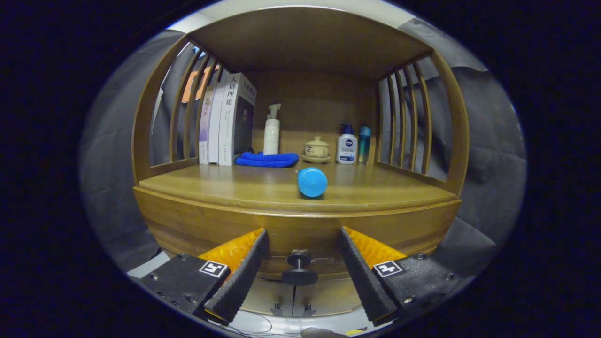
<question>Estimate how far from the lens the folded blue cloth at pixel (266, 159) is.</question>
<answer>approx. 13.5 inches</answer>
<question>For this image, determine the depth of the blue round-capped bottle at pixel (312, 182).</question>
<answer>approx. 5.9 inches</answer>
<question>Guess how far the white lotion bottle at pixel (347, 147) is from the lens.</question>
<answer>approx. 17.4 inches</answer>
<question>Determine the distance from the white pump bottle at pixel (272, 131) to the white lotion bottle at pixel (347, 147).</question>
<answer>approx. 9.1 inches</answer>
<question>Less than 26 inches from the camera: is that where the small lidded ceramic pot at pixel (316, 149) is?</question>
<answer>yes</answer>
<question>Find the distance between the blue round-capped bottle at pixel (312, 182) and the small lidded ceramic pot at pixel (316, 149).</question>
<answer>approx. 10.9 inches</answer>
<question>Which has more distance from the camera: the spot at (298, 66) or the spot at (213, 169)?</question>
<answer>the spot at (298, 66)</answer>
